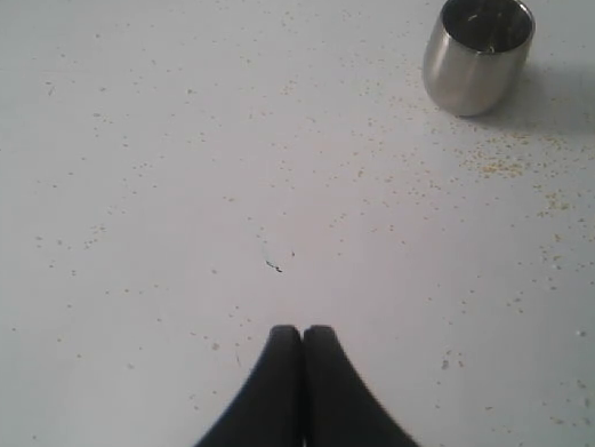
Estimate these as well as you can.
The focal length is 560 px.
Is it the surface at <235, 15> or the surface at <298, 304> that's closer to the camera?
Answer: surface at <298, 304>
Which is further off, the surface at <294, 434> or the surface at <322, 9>?
Answer: surface at <322, 9>
How far does the camera sit from the surface at <343, 278>, in mm? Leave out the unit.
Answer: 395
